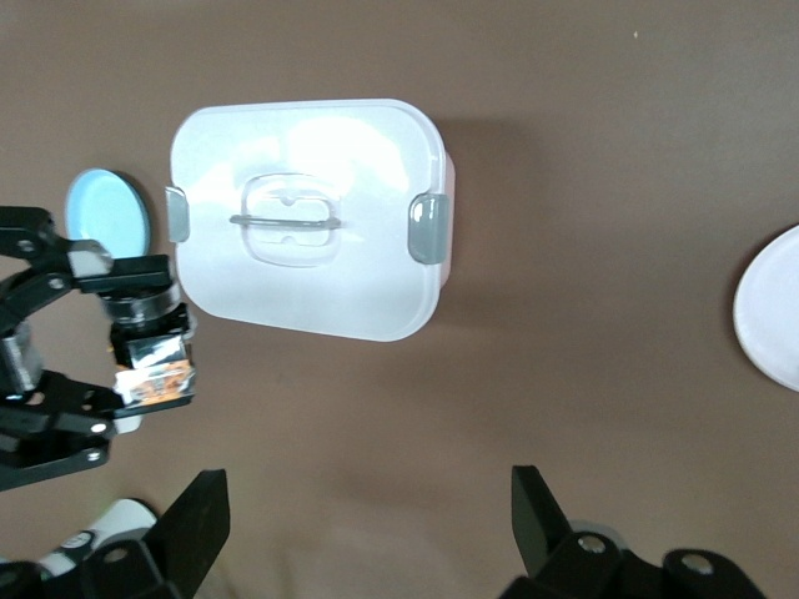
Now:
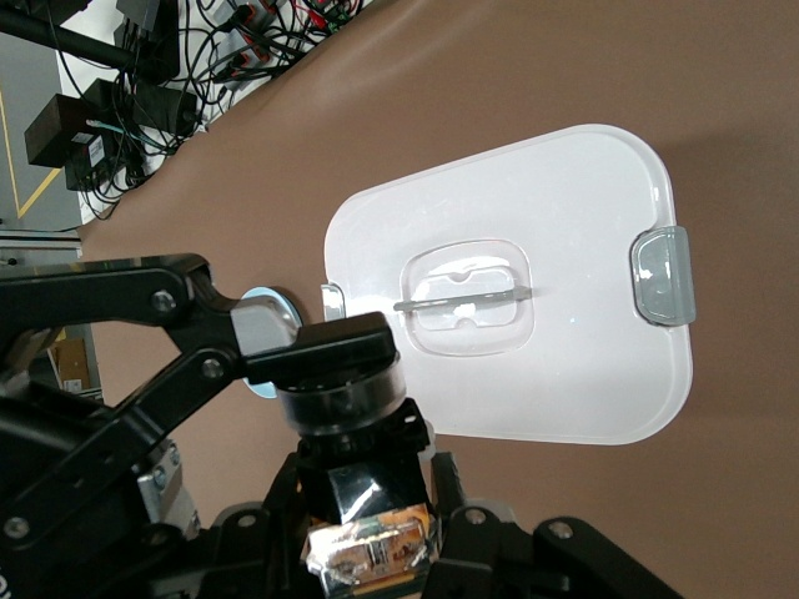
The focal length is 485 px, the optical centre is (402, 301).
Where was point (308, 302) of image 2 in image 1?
[154, 193]
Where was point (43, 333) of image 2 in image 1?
out of view
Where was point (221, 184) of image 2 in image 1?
[55, 44]
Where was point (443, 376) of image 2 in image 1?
[268, 279]
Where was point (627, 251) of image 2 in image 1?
[408, 206]
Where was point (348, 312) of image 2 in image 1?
[191, 215]
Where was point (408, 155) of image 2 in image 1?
[263, 70]
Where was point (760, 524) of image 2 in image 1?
[479, 399]
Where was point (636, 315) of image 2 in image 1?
[407, 252]
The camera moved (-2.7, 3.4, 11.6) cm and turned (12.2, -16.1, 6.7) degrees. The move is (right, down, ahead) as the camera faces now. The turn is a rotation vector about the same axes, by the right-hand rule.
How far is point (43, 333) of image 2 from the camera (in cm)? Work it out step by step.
Match in image 1: out of view, so can't triangulate
Estimated depth ≈ 11.8 cm
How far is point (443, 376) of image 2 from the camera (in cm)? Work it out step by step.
Match in image 1: (268, 279)
Lens distortion: small
With the camera's turn undone = (268, 279) rotated by (-12.2, 16.1, -6.7) degrees = (411, 390)
Parallax in x = 411 - 443 = -32 px
Pixels from centre = 411 - 402 = 9 px
Depth = (focal length * move right - pixels from centre * move ahead) / parallax = (485 * (-2.7) - 9 * 11.6) / (-32) = (-1309.5 - 104.4) / (-32) = -1413.9 / (-32) = 44.2 cm
